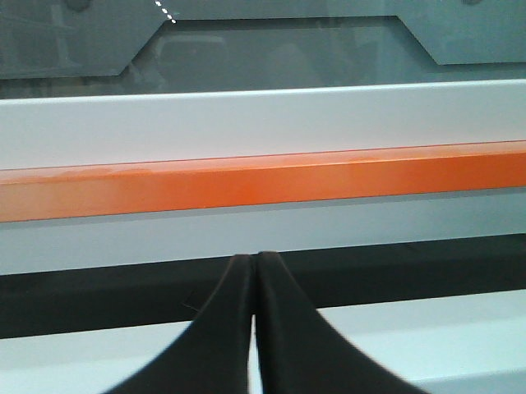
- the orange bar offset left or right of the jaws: Right 0.3 inches
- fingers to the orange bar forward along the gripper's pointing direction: 4.0 inches
